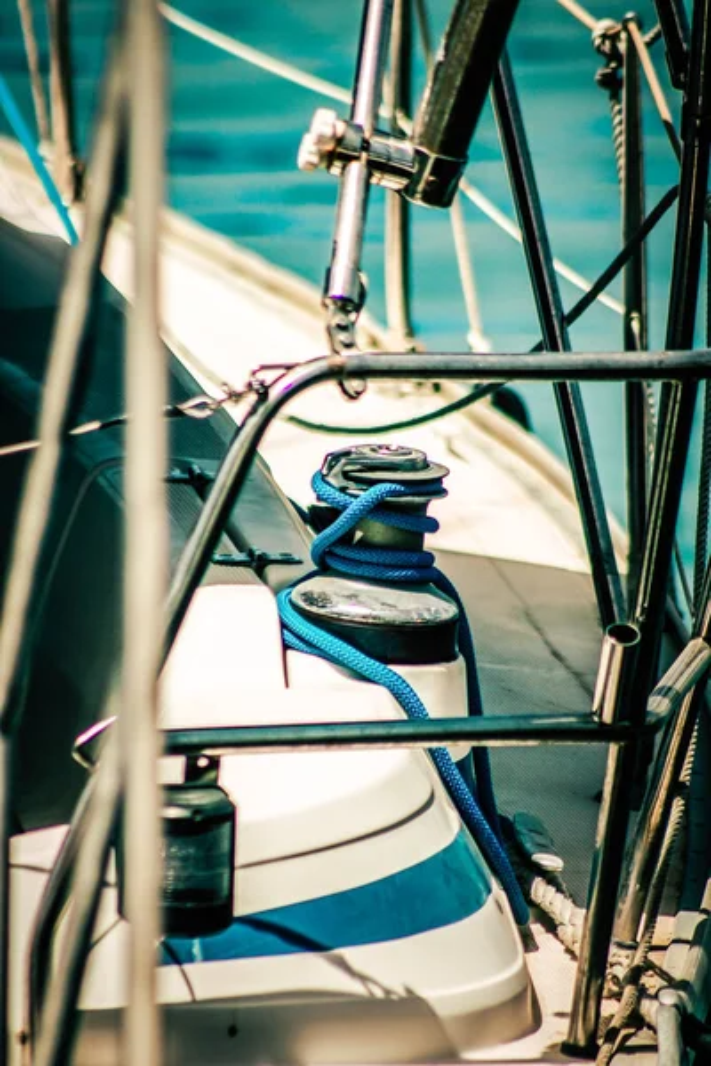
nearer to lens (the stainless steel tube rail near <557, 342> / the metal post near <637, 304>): The stainless steel tube rail
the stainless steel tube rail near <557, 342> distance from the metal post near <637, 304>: 0.74 metres
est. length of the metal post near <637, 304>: 0.63 metres
